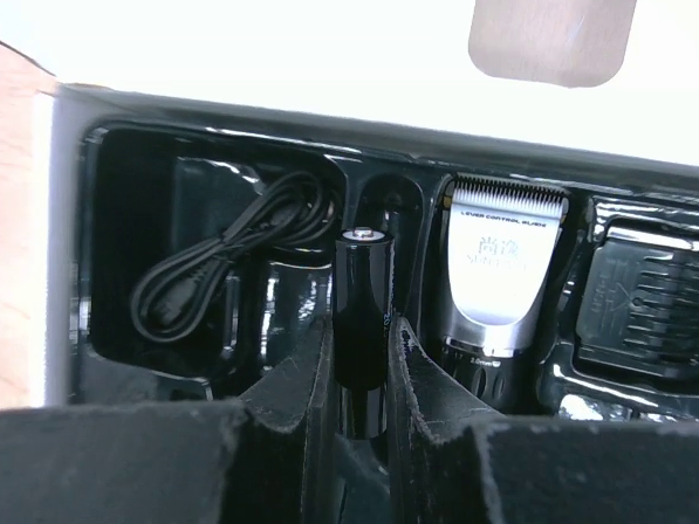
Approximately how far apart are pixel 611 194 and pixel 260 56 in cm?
12.1

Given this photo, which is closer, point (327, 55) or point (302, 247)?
point (327, 55)

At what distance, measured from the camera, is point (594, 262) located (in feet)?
0.493

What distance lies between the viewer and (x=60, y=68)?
6.55 inches

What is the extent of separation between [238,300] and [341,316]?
0.253ft

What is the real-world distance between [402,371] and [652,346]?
10.4cm

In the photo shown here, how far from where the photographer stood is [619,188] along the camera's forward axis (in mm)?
141

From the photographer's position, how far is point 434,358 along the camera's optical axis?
16.6 cm

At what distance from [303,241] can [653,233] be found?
12.8 centimetres

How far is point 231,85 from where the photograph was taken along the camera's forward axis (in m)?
0.155

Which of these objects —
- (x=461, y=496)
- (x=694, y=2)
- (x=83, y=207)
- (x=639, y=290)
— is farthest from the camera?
(x=83, y=207)

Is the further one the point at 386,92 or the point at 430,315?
the point at 430,315

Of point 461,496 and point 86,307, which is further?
point 86,307

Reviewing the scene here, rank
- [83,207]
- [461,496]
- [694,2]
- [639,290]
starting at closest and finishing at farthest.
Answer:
[461,496]
[694,2]
[639,290]
[83,207]

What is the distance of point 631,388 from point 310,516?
0.133m

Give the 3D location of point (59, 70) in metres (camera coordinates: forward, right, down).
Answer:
(0.167, -0.103, -0.068)

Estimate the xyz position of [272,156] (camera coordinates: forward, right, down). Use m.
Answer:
(0.188, -0.031, -0.043)

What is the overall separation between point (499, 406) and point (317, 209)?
0.102 m

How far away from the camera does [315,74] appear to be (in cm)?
14.9

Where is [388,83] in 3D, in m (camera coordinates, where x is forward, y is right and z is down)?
(0.144, 0.012, -0.056)

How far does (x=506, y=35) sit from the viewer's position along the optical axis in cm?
13.7

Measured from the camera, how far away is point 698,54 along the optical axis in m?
0.125

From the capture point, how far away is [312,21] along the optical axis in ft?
0.486
